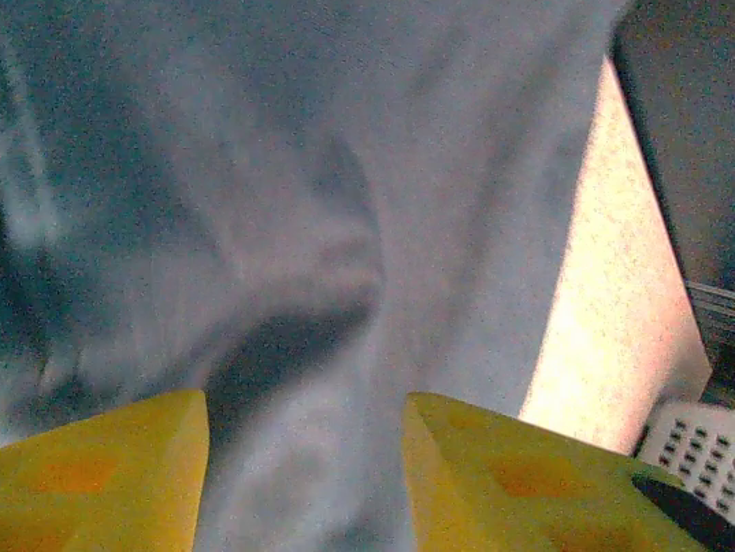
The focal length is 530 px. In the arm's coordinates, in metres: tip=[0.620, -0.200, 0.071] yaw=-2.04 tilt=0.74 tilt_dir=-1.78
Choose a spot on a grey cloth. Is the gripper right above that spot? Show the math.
Grey cloth: at (244, 148)
Spot straight below the gripper: (170, 318)
Gap right in the image ~ 0.023 m
Gap up in the image ~ 0.039 m
Image right, in the arm's axes = (cos(yaw), sin(yaw)) = (cos(-2.04), sin(-2.04)) = (-0.452, -0.892)
Image up, in the arm's axes = (-sin(yaw), cos(yaw)) = (0.892, -0.452)
Move = gap right * image right + gap up * image up = 0.023 * (-0.452, -0.892) + 0.039 * (0.892, -0.452) = (0.024, -0.038) m
New position = tip + move = (0.620, -0.200) + (0.024, -0.038) = (0.644, -0.238) m
Distance to move = sqrt(0.024**2 + (-0.038)**2) = 0.045 m
Lined up (within 0.02 m)? 0.045 >= 0.02, so no
